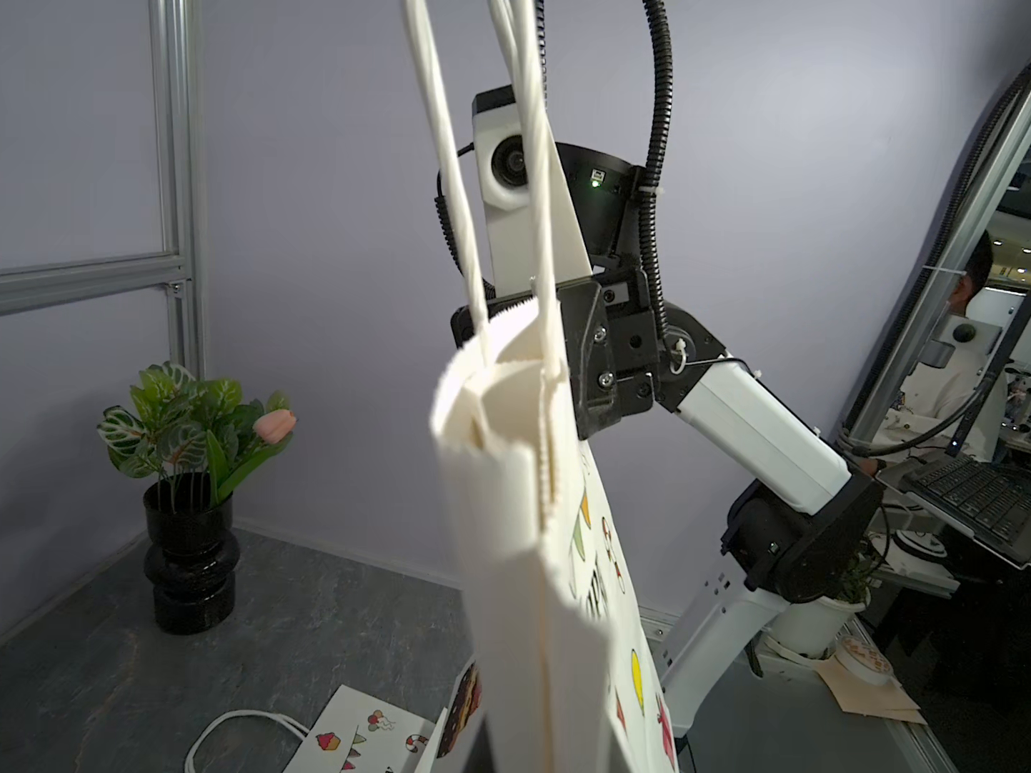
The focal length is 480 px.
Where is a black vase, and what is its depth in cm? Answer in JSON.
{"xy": [191, 555], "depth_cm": 59.7}
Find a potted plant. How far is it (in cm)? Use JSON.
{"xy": [196, 439], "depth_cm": 57.7}
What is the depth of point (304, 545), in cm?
82.7
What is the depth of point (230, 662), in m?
0.611
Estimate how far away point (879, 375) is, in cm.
66.7
